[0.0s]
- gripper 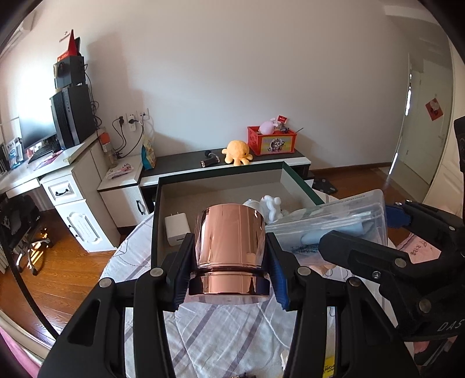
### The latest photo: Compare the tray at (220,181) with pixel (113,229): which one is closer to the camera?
That's the tray at (220,181).

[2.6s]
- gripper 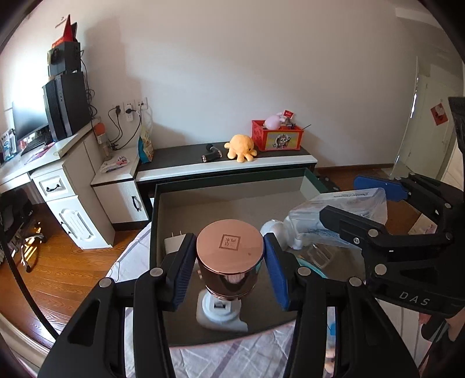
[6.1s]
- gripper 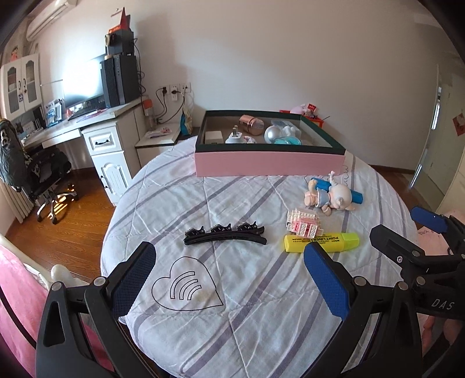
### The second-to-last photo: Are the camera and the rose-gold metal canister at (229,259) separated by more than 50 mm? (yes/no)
Yes.

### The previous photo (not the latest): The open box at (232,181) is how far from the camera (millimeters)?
Its depth is about 307 mm.

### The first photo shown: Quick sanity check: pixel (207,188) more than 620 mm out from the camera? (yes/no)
No.

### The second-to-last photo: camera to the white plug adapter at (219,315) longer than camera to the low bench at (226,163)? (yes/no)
No.

